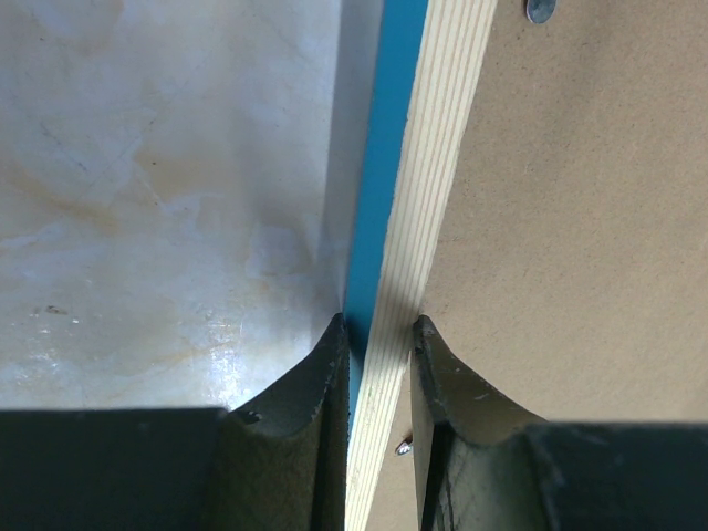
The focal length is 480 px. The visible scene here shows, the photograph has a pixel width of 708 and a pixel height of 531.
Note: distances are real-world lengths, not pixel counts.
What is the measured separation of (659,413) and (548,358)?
0.130 metres

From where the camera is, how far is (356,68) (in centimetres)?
10.8

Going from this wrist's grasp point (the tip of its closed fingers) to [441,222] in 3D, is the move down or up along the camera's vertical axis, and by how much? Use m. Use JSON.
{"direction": "up", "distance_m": 0.031}

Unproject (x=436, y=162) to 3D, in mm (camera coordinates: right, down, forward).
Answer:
(21, -26, 120)

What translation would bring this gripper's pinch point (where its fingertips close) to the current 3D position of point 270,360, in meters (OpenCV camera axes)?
(-0.036, 0.011, 0.005)

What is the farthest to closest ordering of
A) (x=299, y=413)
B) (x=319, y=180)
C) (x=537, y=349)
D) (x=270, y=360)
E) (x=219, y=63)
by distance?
(x=537, y=349) > (x=270, y=360) > (x=319, y=180) > (x=219, y=63) > (x=299, y=413)

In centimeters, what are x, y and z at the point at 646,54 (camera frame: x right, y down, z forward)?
(8.2, -5.9, 12.7)

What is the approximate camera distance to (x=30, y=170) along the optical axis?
3.96 inches

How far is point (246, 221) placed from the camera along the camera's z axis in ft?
0.402

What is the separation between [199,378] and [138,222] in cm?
5.7

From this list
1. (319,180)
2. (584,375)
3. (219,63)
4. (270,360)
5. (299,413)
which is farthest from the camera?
(584,375)

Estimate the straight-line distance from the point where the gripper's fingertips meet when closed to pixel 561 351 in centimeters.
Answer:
9.1

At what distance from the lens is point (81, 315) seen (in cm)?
12.4

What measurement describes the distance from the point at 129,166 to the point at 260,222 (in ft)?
0.106

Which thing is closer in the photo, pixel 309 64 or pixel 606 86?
pixel 309 64

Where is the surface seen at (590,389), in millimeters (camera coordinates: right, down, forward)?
(114, 60, 222)

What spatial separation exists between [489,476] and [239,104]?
89 millimetres

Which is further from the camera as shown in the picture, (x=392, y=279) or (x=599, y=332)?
(x=599, y=332)

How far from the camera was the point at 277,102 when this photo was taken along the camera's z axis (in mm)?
107

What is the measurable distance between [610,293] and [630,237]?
0.027m

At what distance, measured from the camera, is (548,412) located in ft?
0.723

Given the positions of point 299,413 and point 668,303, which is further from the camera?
point 668,303

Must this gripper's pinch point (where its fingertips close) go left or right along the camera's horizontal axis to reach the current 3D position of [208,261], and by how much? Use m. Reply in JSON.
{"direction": "left", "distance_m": 0.047}

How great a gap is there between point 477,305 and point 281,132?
0.292ft

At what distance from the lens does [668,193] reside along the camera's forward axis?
0.529 ft

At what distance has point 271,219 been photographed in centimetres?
12.5

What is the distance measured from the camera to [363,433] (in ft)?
0.546
